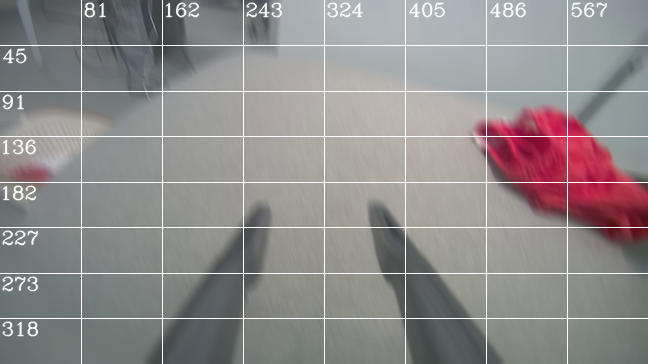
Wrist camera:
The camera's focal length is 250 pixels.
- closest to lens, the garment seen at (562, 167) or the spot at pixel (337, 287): The spot at pixel (337, 287)
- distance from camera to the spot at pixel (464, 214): 232 mm
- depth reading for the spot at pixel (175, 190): 209 mm
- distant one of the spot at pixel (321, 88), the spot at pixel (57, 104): The spot at pixel (57, 104)
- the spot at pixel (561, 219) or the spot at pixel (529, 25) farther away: The spot at pixel (529, 25)
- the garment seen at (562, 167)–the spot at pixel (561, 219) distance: 53 mm
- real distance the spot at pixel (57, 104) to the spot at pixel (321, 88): 1261 mm
